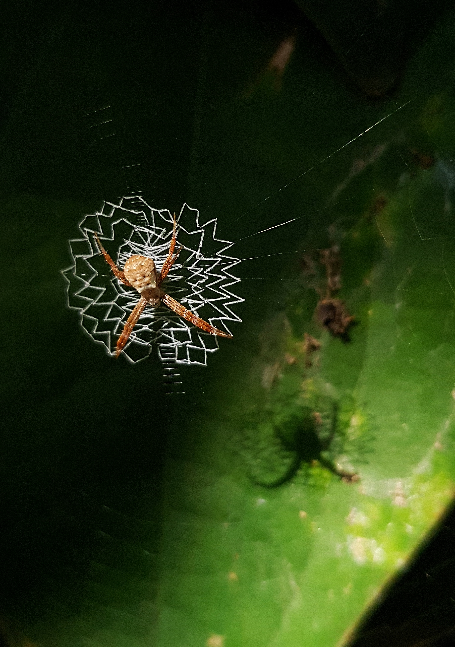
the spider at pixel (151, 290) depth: 7 cm
